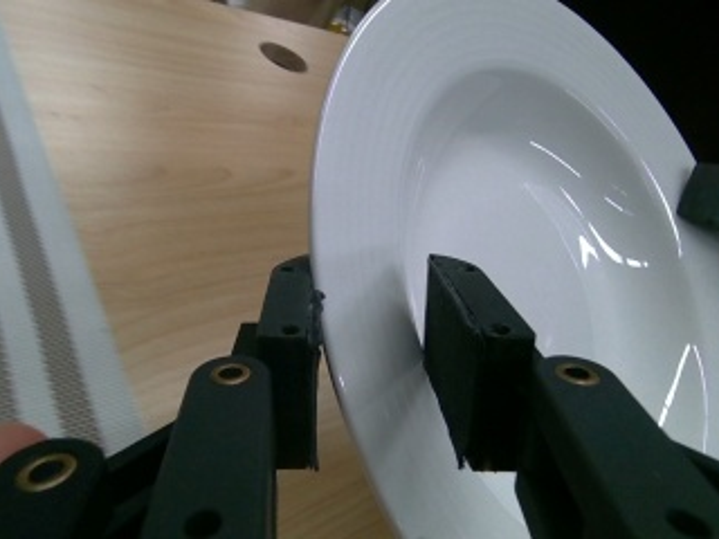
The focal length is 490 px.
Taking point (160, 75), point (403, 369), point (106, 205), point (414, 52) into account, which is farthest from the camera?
point (160, 75)

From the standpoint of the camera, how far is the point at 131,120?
0.957ft

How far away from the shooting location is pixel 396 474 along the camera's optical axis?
90 millimetres

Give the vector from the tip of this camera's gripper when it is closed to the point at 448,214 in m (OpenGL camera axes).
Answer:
(0.027, 0.026, -0.051)

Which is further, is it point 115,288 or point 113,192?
point 113,192

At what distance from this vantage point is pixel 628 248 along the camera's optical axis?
20.6cm

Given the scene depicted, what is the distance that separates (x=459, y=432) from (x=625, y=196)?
162mm

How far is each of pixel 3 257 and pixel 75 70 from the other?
160mm

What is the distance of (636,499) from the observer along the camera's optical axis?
0.050 m

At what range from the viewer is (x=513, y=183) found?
18.7 centimetres

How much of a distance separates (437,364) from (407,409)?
1.1cm

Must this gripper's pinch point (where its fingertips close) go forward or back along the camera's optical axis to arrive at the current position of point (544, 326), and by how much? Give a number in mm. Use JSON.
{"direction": "forward", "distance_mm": 69}

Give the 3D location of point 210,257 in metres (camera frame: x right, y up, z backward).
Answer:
(-0.079, 0.006, -0.251)

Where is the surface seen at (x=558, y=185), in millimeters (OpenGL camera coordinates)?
(78, 33, -198)

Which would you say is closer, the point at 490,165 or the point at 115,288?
the point at 490,165

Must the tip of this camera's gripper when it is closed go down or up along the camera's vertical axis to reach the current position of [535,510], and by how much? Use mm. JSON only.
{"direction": "down", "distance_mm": 27}

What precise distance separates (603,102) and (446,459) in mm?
163

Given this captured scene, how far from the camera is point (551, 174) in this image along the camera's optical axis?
0.196m

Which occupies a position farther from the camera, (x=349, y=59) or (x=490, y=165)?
(x=490, y=165)

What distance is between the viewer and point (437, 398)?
3.73 inches

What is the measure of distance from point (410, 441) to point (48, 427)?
13.7cm

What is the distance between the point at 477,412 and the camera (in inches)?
3.08

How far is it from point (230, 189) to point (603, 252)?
20.4cm

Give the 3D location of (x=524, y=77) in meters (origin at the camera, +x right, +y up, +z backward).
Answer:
(0.058, 0.068, -0.175)

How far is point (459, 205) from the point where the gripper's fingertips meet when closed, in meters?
0.069

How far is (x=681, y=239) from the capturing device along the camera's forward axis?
0.682ft

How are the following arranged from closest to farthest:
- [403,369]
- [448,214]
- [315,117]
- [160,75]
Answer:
[403,369]
[448,214]
[160,75]
[315,117]
